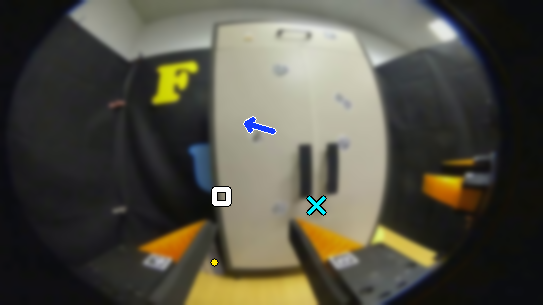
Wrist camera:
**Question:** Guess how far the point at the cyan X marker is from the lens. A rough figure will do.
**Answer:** 16 in.

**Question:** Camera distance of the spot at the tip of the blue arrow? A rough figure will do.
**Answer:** 16 in.

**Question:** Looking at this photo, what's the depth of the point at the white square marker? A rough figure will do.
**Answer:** 16 in.

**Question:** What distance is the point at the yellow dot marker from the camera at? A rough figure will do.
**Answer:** 20 in.

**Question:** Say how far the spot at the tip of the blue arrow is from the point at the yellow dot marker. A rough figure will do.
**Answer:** 24 in.

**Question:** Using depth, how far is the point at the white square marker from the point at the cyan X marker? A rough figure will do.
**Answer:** 10 in.

